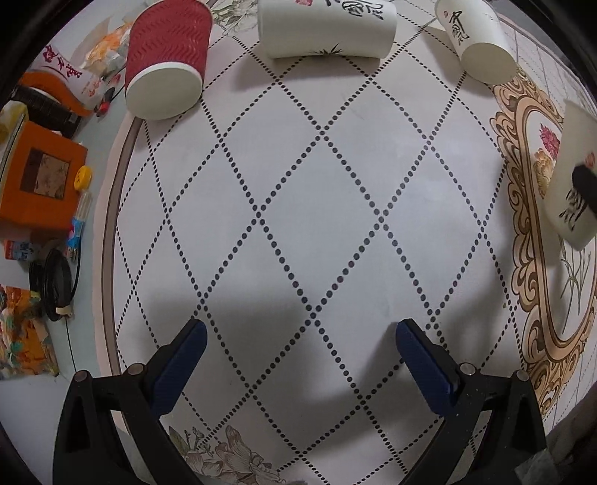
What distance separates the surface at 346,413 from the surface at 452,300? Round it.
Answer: 0.08 metres.
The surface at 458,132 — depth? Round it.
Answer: 0.10 metres.
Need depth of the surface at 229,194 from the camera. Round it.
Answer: 0.11 metres.
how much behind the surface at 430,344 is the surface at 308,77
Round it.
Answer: 0.04 metres.
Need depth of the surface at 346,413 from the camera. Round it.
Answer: 0.10 metres.
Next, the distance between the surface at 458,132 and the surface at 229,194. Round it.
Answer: 0.14 metres.
